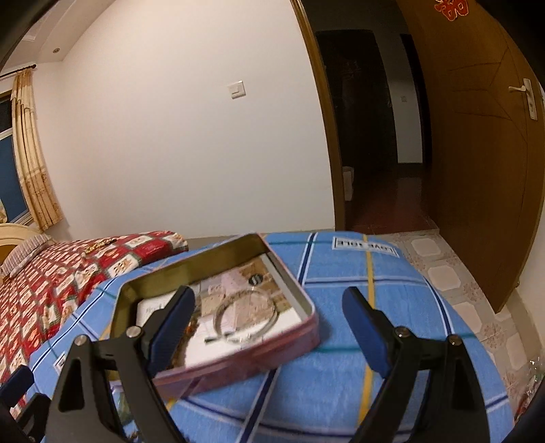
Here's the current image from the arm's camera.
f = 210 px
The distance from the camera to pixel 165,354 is 2.8 inches.
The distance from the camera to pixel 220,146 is 47.3 inches.
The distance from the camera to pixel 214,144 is 47.3 inches.
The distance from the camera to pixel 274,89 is 38.3 inches.
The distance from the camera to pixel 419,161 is 89.7 inches.
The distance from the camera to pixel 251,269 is 10.7 inches.
